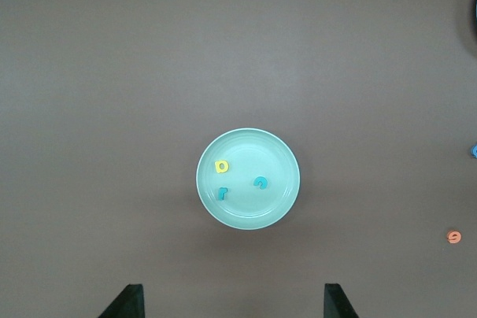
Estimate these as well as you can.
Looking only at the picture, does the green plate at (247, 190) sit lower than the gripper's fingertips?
No
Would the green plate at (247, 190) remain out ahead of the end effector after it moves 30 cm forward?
Yes
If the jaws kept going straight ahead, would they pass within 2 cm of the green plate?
Yes
